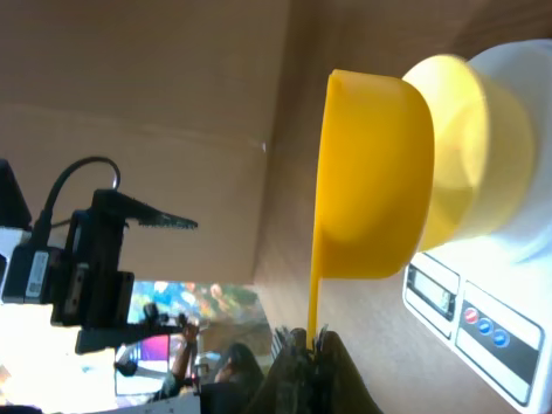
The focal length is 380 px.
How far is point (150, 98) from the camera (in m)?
0.894
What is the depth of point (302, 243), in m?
0.694
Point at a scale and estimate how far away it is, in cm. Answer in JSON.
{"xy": [498, 285], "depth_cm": 24.5}
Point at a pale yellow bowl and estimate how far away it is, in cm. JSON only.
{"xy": [484, 144], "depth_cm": 18.1}
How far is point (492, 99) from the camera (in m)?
0.189
